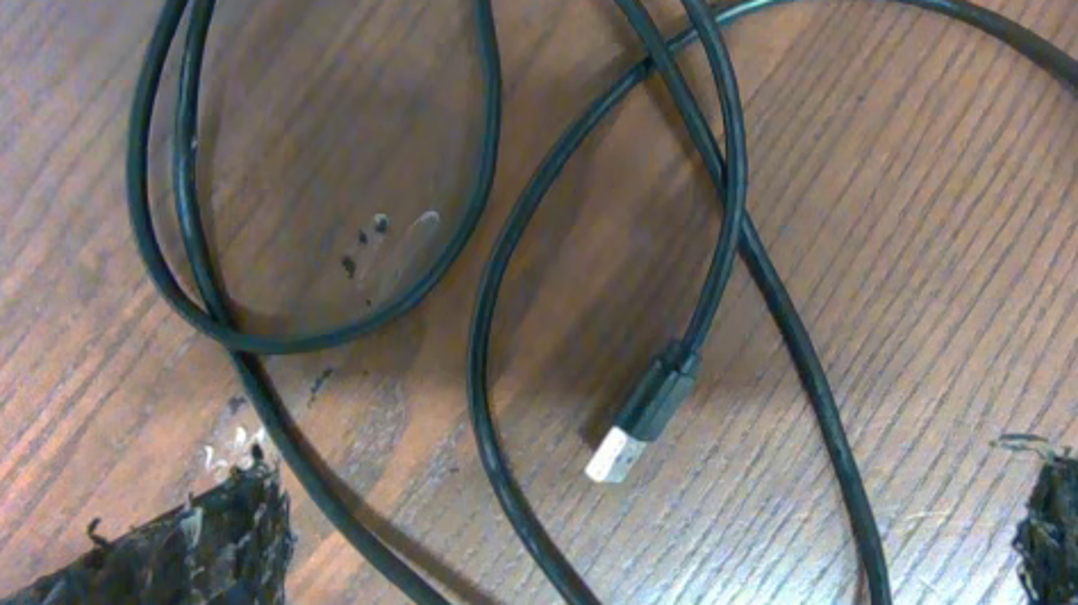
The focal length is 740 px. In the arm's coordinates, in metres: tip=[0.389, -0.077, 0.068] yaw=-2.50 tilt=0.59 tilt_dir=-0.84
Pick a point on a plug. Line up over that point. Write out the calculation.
Plug: pixel (665, 385)
Where the gripper would land: (660, 471)
Error right in the image ≈ 0.002 m
Error up in the image ≈ 0.019 m
Image right, in the arm's axes = (cos(yaw), sin(yaw)) = (cos(-2.50), sin(-2.50)) = (-0.801, -0.598)
Image up, in the arm's axes = (-sin(yaw), cos(yaw)) = (0.598, -0.801)
Move = error right × image right + error up × image up = 0.002 × (-0.801, -0.598) + 0.019 × (0.598, -0.801) = (0.010, -0.016) m
Target = tip + move = (0.389, -0.077) + (0.010, -0.016) = (0.399, -0.093) m
Length of the move = √(0.010² + (-0.016)²) = 0.019 m
Lined up before moving (within 0.02 m)? 0.019 < 0.02, so yes
